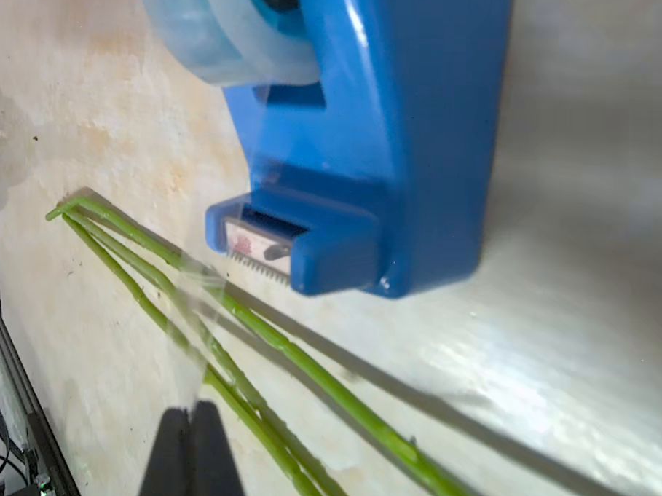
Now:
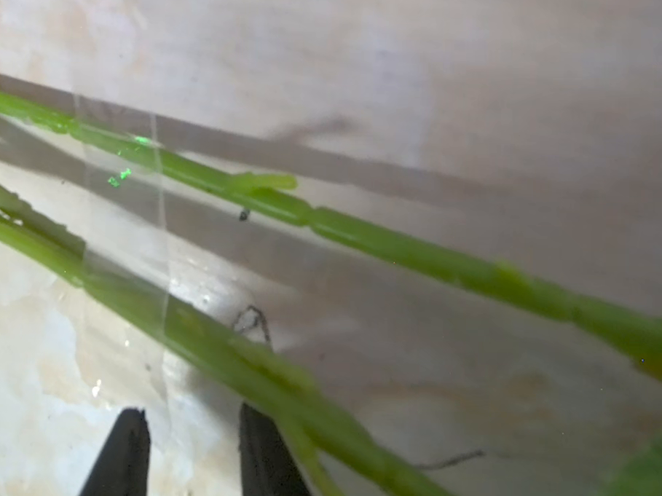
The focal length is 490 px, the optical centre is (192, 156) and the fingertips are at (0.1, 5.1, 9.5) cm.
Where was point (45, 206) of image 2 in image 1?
[277, 396]
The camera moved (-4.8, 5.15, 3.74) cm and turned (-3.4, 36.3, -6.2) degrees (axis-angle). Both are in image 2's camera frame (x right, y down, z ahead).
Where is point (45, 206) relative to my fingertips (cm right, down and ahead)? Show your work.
Match in image 1: (277, 396)
Lens distortion: small, but non-square pixels can throw off triangulation
Depth ≈ 12.0 cm
Right of the camera = (x - centre x) × depth / focal length = (45 - 192) × 12.0 / 490 = -3.6 cm
Down from the camera = (y - centre y) × depth / focal length = (206 - 156) × 12.0 / 490 = 1.2 cm
From the fingertips = (right, down, depth) - fingertips = (-3.6, 1.2, 12.0) - (0.1, 5.1, 9.5) = (-3.7, -3.9, 2.5) cm
Is that point where the fingertips would close? no
